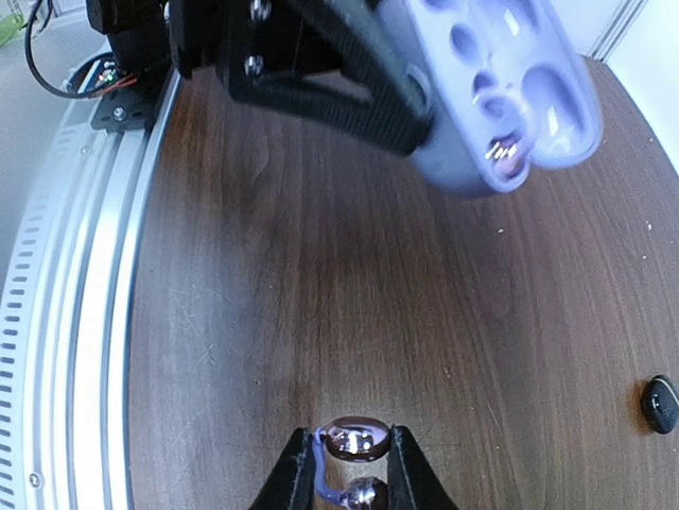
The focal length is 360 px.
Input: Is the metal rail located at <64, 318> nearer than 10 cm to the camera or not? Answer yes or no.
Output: No
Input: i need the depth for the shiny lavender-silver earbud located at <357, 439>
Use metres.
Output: 0.087 m
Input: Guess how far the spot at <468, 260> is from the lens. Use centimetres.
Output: 26.7 cm
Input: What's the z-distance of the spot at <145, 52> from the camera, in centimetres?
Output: 27.8 cm
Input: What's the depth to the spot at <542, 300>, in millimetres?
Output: 261 mm
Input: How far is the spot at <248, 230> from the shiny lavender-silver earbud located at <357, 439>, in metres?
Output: 0.194 m
